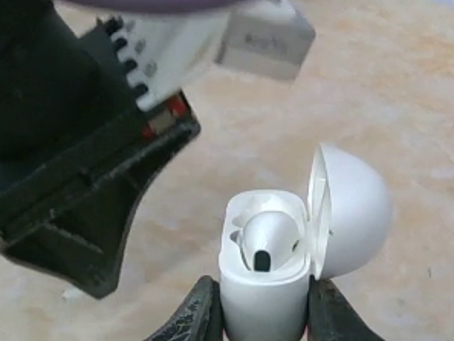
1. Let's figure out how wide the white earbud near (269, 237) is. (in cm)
1.4cm
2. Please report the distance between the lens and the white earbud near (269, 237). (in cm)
13.1cm
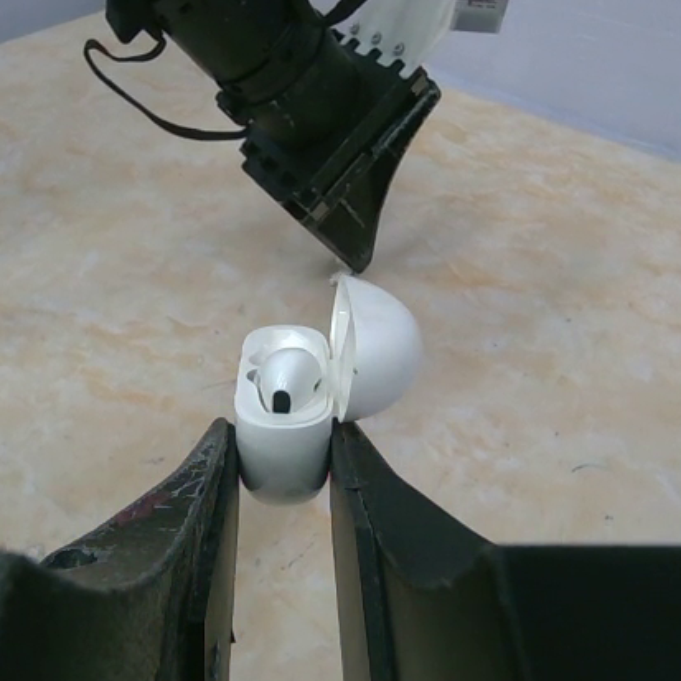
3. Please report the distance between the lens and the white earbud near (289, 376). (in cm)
13.1cm
